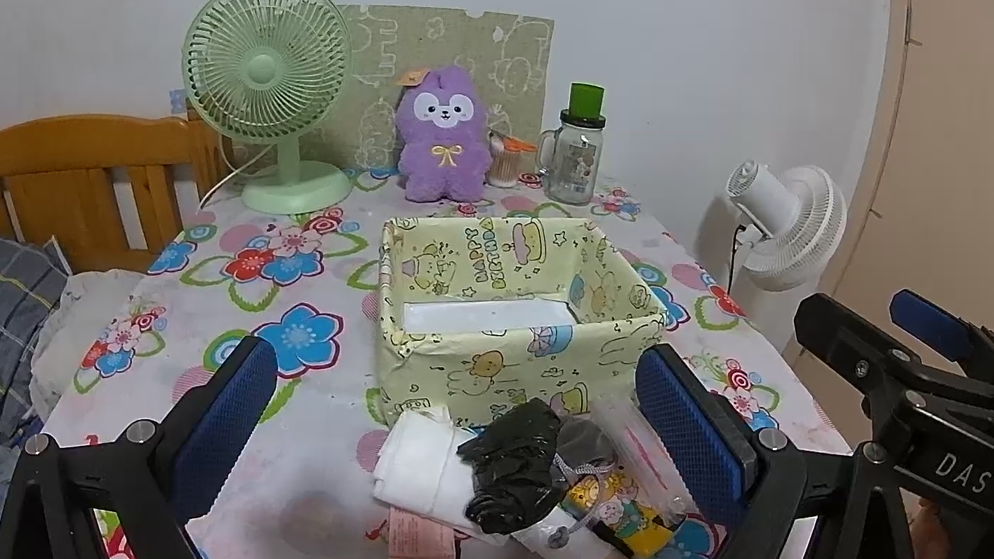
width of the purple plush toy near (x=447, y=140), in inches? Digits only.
5.6
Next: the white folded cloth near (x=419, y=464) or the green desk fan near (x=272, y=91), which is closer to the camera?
white folded cloth
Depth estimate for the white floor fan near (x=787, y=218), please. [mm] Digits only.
679
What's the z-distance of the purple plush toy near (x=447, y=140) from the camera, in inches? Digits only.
24.7
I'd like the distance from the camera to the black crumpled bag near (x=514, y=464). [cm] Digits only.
20.5
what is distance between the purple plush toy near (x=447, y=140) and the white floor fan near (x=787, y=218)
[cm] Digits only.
69.1
